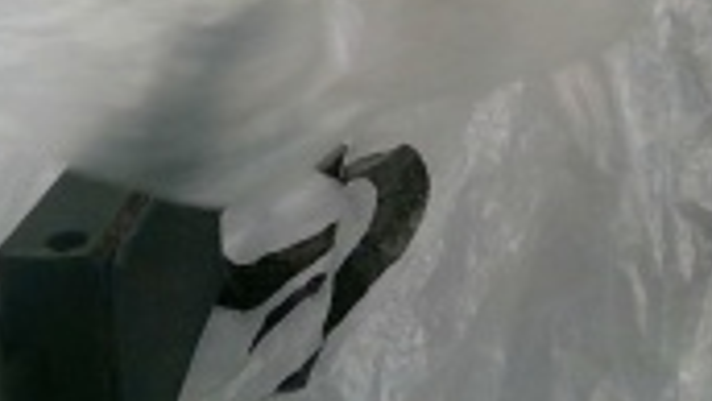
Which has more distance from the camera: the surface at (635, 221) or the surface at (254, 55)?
The surface at (254, 55)
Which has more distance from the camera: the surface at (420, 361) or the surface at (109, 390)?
The surface at (420, 361)
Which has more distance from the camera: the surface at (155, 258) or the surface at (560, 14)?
The surface at (560, 14)
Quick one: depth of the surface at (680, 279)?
9.8 cm
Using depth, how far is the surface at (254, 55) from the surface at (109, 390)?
7.5 cm
